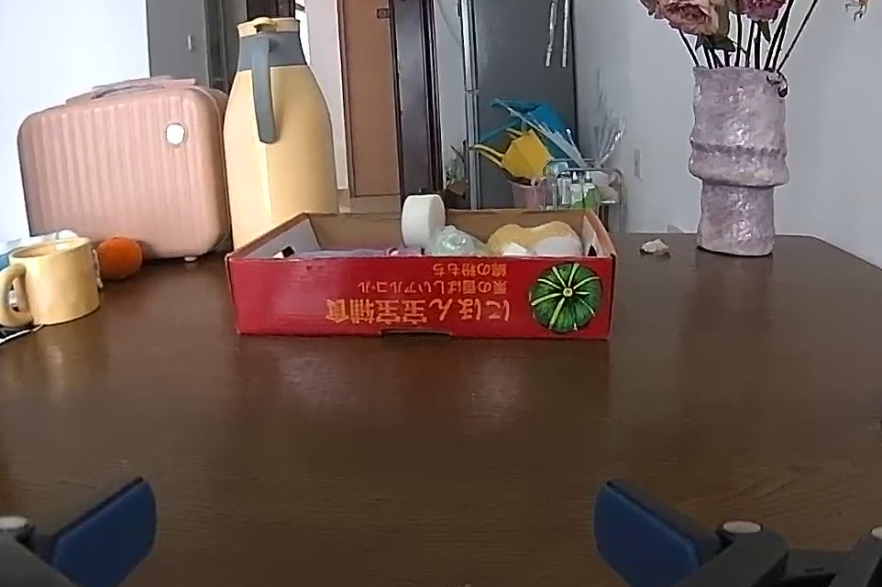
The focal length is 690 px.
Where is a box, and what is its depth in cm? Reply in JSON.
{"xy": [286, 292], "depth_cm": 57.6}
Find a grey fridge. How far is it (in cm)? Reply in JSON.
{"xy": [505, 19], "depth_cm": 306.8}
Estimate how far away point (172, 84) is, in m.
0.854
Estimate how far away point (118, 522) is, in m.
0.110
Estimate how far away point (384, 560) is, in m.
0.297
